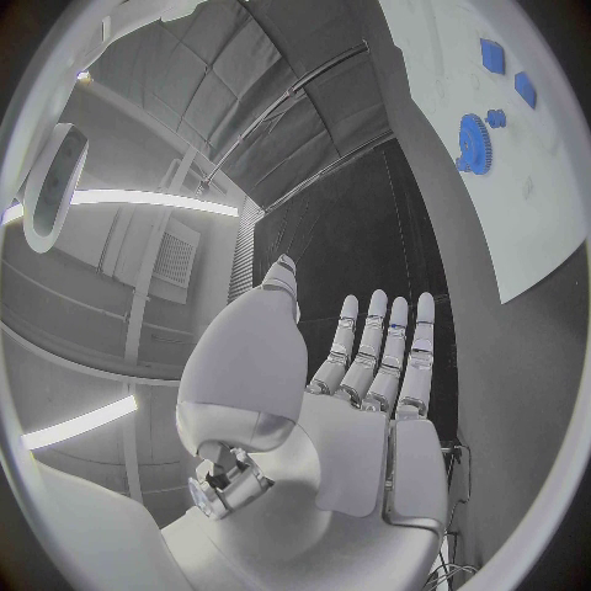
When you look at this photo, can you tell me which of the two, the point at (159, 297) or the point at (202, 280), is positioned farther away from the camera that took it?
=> The point at (202, 280).
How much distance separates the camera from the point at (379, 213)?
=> 2.5 feet.
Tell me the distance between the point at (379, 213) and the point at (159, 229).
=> 7.2 feet.
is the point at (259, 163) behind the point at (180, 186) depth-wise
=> Nope.
